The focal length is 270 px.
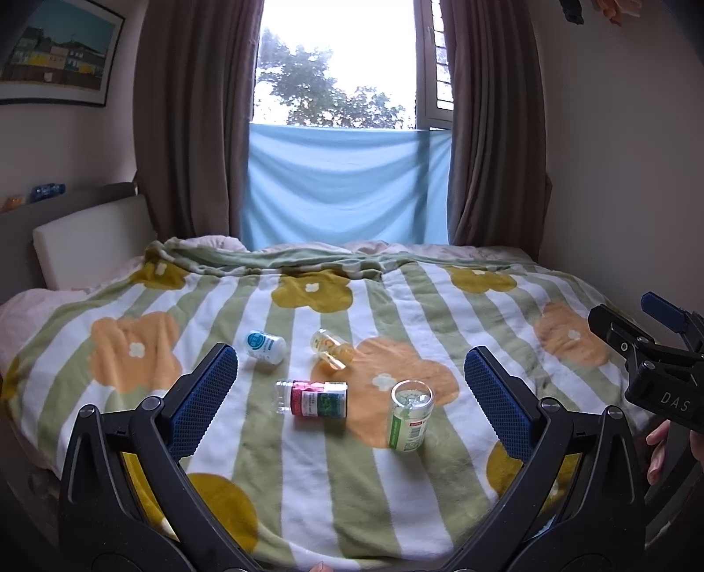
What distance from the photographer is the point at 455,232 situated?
1.316 m

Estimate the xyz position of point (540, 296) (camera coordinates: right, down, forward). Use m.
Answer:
(0.594, 0.086, 0.700)

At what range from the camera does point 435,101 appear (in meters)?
1.203

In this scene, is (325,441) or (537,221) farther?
(537,221)

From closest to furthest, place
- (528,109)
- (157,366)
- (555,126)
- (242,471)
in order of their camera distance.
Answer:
(242,471)
(157,366)
(555,126)
(528,109)

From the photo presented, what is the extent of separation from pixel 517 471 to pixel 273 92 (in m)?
1.617

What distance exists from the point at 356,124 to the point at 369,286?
894 millimetres

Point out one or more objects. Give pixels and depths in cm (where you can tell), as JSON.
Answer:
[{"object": "headboard cushion", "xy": [88, 237]}, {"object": "small amber jar", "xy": [332, 347], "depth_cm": 51.2}, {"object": "red-labelled bottle", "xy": [315, 398], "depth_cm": 38.5}, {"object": "flowered blanket", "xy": [307, 484], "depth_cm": 28.3}, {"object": "cup", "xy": [408, 417], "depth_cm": 31.5}]

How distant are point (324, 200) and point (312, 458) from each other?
1178 millimetres

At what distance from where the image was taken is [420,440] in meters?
0.340

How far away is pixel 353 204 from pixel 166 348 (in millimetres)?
1086

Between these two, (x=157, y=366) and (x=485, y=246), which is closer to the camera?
(x=157, y=366)

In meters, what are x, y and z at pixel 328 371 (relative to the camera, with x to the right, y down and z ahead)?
(-0.045, 0.205, 0.516)

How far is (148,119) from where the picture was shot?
86.4 cm

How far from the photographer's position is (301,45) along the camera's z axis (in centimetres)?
103.8

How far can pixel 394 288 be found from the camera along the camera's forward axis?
32.99 inches

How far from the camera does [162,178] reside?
985mm

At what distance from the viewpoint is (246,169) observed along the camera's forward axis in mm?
1145
